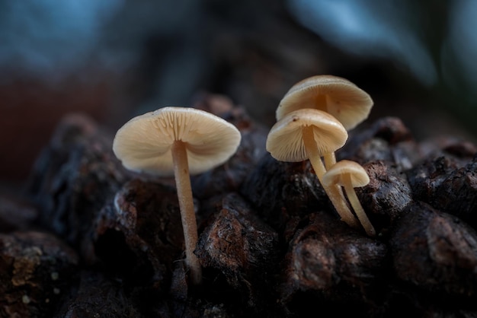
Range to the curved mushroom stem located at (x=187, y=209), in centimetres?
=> About 7 cm
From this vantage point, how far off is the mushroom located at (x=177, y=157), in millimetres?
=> About 77 mm
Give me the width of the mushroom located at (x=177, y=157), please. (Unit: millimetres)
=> About 21 mm
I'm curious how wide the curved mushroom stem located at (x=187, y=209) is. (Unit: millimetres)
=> About 2 mm
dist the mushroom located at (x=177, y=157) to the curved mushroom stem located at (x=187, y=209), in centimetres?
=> About 1 cm
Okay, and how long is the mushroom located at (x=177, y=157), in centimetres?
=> About 3 cm
